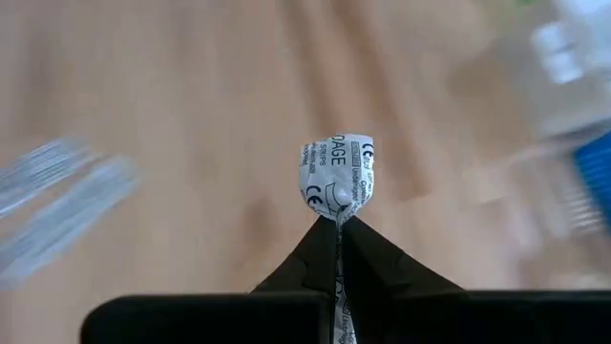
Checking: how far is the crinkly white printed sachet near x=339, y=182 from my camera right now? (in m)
0.103 meters
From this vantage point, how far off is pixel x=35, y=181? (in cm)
19.9 centimeters
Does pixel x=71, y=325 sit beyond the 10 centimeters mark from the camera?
Yes
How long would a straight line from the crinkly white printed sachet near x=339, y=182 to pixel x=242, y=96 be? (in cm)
17.3 centimeters
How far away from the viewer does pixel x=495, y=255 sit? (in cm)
25.9 centimeters
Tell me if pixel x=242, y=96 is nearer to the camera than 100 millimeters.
No
